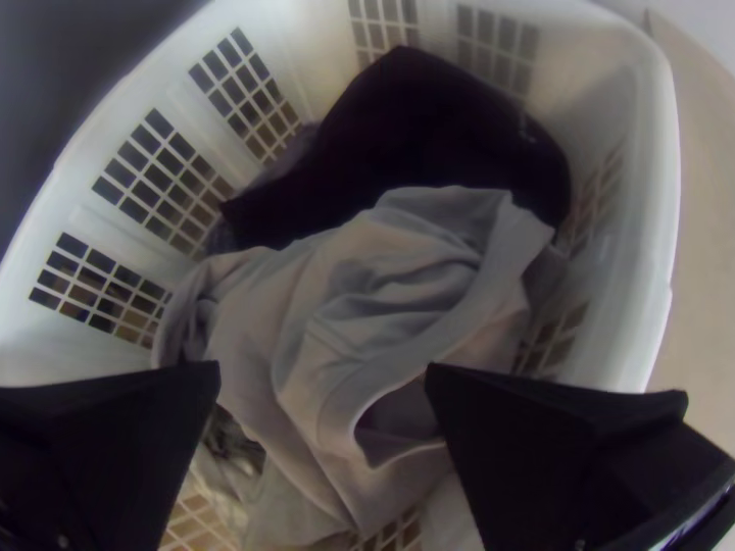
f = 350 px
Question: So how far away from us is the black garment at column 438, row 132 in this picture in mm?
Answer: Around 293 mm

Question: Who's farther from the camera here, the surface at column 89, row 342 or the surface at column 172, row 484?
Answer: The surface at column 89, row 342

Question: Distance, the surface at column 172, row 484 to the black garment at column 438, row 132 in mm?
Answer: Around 310 mm

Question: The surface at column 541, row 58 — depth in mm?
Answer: Around 248 mm

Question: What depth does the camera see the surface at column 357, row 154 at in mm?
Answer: Around 316 mm

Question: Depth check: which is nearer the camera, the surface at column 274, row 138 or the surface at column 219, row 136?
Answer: The surface at column 219, row 136

